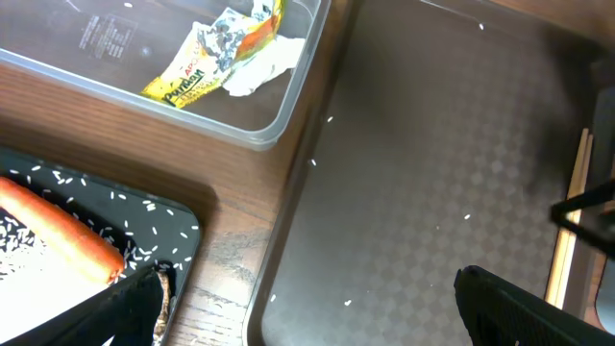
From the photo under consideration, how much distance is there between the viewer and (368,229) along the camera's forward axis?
295mm

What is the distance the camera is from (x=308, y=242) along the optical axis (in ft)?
0.95

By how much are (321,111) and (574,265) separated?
289 mm

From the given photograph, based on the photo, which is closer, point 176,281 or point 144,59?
point 176,281

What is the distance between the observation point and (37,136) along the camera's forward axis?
286mm

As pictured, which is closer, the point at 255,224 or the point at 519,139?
the point at 255,224

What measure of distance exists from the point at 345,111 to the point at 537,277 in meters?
0.25

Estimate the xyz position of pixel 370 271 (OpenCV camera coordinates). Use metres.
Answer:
(0.056, 0.091, 0.291)

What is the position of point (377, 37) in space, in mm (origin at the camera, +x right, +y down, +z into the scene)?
(69, -140, 318)

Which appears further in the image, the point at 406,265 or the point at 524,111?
the point at 524,111

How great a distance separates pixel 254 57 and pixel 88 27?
6.84 inches

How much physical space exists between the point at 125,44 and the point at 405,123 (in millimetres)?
284

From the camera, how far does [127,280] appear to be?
81 millimetres

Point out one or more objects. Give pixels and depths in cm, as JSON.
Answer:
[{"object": "carrot", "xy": [58, 231], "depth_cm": 25.1}, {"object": "snack wrapper", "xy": [208, 66], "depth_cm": 26.2}]

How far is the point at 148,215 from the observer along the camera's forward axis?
0.28 meters

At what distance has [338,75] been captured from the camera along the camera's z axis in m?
0.31

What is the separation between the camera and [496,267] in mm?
299

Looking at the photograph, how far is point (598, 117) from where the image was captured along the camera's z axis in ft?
1.06
